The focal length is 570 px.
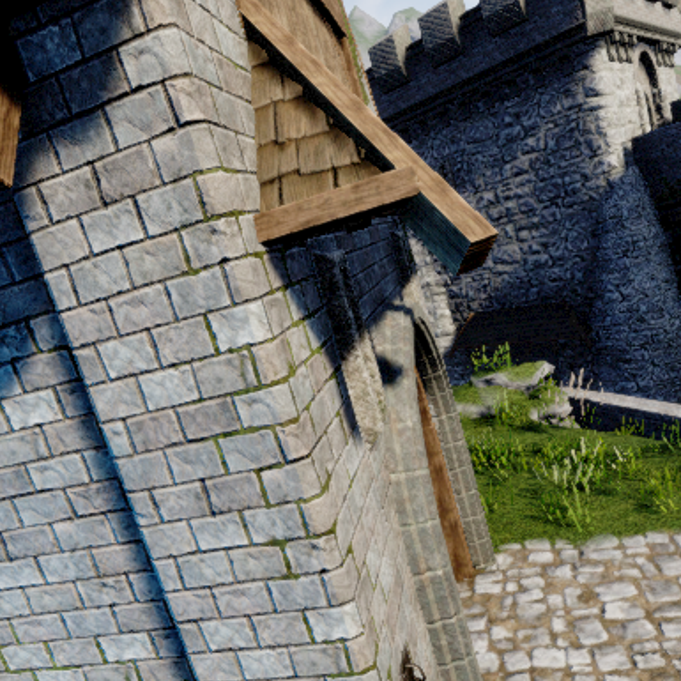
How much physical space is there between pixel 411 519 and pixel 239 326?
232 centimetres

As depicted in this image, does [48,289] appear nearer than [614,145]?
Yes

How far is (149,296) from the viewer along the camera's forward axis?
2.50 metres

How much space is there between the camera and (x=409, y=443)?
13.7ft

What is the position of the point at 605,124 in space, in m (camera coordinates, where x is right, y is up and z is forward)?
(9.06, 7.35, 19.63)

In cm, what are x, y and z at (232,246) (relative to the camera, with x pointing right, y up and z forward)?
(-45, 39, 238)

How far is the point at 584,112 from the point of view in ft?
65.3

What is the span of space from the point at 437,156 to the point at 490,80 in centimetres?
367

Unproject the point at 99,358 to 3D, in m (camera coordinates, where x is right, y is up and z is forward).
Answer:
(-1.12, -0.08, 2.62)

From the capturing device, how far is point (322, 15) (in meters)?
6.25

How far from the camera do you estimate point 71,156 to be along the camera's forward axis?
2.43 meters

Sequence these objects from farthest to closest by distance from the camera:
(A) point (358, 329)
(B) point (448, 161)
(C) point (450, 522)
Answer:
(B) point (448, 161)
(C) point (450, 522)
(A) point (358, 329)

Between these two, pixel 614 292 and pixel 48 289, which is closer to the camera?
pixel 48 289

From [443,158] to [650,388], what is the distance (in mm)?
12076

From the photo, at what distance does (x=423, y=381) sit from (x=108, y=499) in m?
4.76

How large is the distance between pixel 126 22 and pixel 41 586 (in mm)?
3047

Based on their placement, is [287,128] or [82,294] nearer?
[82,294]

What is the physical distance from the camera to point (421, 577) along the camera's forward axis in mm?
4057

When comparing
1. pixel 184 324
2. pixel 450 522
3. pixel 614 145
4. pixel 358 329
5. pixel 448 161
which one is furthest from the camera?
pixel 448 161

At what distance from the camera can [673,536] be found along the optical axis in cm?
723

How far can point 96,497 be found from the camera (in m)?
3.07

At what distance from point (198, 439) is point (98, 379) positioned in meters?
0.56

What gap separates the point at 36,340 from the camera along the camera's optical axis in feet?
9.61
